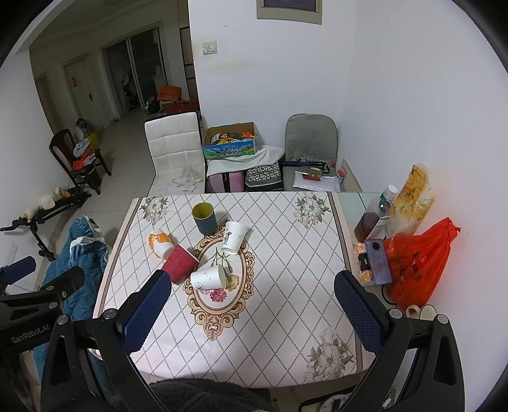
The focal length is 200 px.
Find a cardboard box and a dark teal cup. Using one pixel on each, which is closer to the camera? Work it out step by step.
Cardboard box: pixel (244, 148), depth ≈ 117.5 cm
Dark teal cup: pixel (203, 213), depth ≈ 63.0 cm
Comparison: 63.0 < 117.5
Answer: dark teal cup
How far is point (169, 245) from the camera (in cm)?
57.0
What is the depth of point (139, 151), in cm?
239.1
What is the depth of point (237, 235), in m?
0.590
